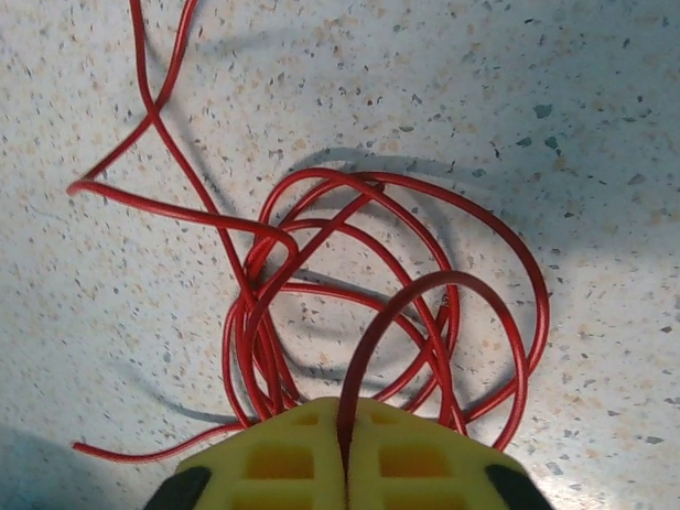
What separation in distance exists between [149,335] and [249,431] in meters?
0.134

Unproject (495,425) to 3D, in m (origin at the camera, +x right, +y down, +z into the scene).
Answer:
(0.049, 0.054, 0.134)

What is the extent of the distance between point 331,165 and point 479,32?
0.057 metres

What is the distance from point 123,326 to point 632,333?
0.641ft

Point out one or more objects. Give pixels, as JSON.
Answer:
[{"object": "red cable", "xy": [349, 290]}]

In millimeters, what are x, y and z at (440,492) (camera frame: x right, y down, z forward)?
(14, 32, 58)

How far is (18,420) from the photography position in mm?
245

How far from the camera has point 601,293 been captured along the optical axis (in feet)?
0.384

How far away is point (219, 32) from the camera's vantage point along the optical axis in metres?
0.151

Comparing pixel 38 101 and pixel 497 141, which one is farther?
pixel 38 101

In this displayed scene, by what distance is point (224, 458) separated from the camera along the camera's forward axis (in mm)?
65

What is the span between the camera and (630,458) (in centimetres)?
12.1

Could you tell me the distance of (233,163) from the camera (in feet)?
0.516

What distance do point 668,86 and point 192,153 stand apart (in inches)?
5.84

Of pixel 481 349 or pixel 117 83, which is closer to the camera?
pixel 481 349

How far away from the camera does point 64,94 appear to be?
0.186m

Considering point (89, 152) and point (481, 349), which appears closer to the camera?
point (481, 349)

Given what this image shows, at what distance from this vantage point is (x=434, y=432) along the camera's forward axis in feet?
0.239
